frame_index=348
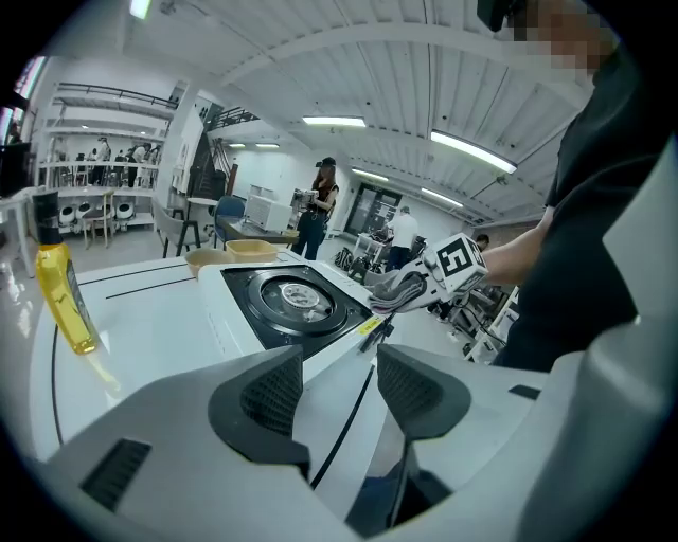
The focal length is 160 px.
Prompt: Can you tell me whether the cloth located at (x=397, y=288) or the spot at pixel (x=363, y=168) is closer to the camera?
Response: cloth located at (x=397, y=288)

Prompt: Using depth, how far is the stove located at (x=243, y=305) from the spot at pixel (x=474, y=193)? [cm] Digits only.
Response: 547

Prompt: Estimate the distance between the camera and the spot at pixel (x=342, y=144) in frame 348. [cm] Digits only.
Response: 387

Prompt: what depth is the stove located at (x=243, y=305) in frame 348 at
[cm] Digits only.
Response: 22

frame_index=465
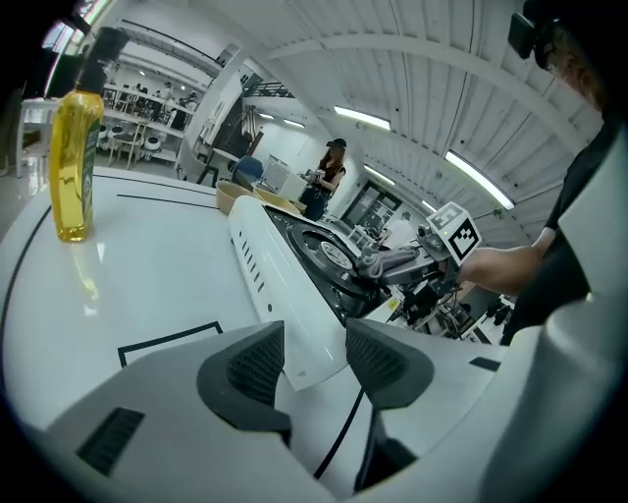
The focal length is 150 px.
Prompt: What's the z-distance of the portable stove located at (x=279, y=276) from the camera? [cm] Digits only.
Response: 12

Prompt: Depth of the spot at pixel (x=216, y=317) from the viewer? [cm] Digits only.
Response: 14

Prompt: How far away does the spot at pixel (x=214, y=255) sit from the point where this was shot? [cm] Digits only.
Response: 20

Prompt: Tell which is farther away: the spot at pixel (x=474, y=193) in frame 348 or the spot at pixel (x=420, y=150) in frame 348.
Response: spot at pixel (x=474, y=193) in frame 348

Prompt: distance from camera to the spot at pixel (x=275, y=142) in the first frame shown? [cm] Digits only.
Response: 434

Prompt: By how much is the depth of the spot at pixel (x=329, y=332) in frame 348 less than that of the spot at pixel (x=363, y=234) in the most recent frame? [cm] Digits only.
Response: 308

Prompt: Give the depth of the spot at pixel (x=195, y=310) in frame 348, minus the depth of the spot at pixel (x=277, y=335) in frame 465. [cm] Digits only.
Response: 16

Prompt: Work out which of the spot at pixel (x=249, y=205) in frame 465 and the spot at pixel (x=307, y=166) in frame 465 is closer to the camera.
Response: spot at pixel (x=249, y=205) in frame 465

